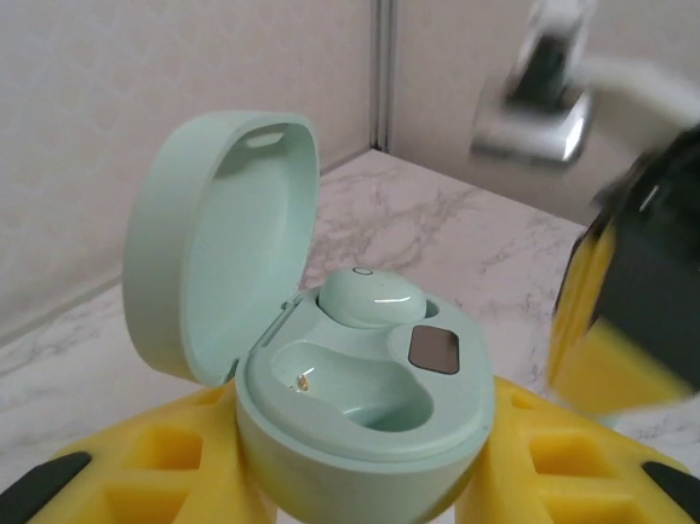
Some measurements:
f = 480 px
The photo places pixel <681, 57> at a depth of 23.3 in.
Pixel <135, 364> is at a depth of 19.9 in.
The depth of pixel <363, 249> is 26.1 in.
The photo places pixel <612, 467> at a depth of 2.4 in.
